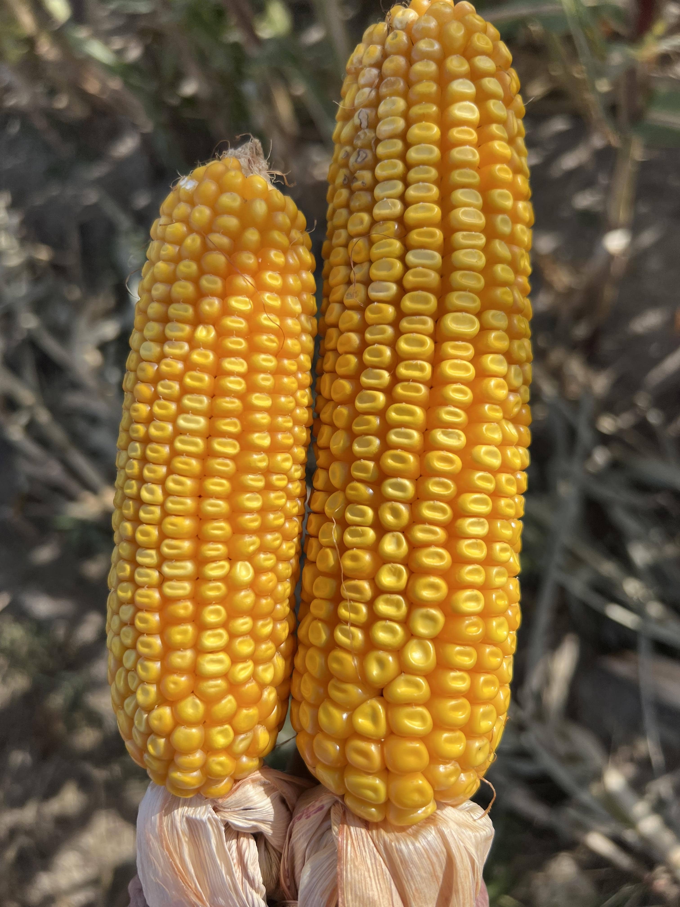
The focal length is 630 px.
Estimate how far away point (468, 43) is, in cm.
15.8
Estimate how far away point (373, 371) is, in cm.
16.0
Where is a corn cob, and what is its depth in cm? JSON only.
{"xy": [211, 478], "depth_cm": 16.1}
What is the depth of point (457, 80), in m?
0.155
